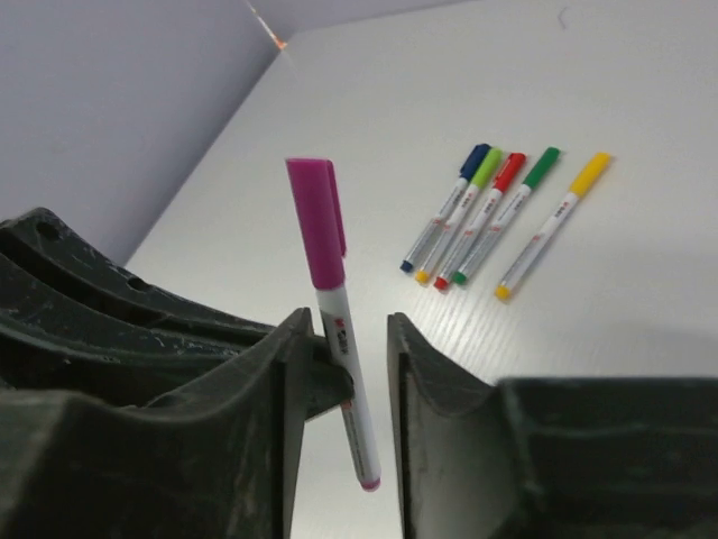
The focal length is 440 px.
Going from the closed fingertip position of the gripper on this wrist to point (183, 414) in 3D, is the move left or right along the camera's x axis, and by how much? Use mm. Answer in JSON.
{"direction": "left", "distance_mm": 23}

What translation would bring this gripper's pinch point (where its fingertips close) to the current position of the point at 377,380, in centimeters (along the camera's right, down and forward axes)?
(1.1, 7.3, 20.1)

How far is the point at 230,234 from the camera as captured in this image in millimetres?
553

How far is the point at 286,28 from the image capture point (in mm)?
764

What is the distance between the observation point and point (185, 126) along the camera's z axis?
2.370 feet

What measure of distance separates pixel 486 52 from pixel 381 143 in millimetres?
152

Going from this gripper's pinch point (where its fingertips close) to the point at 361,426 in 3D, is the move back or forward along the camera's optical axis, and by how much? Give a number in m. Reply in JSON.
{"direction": "forward", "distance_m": 0.020}

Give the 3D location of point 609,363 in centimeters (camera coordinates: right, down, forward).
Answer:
(15.3, 6.1, 27.6)

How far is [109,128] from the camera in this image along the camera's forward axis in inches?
25.14

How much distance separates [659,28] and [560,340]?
0.994 ft

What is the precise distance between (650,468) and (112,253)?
77.1 cm

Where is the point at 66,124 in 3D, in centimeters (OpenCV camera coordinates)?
(-41.2, -19.5, 59.8)

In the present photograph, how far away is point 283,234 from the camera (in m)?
0.501

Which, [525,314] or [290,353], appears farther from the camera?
[525,314]

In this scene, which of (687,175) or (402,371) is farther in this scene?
(687,175)

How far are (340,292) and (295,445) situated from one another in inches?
1.85

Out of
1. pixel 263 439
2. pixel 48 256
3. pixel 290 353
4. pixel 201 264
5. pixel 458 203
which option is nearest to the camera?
pixel 263 439

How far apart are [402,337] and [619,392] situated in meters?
0.080

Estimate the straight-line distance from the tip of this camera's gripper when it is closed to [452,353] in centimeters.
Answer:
19.9

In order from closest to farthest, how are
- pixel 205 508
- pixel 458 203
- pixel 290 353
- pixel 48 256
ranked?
pixel 205 508, pixel 290 353, pixel 48 256, pixel 458 203

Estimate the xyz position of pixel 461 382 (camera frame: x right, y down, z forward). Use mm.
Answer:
(18, 22, 84)

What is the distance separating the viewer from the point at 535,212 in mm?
356

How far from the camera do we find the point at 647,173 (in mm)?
326

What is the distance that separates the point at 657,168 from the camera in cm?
32.4

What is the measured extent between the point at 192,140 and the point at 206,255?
282mm

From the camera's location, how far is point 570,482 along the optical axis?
30 mm
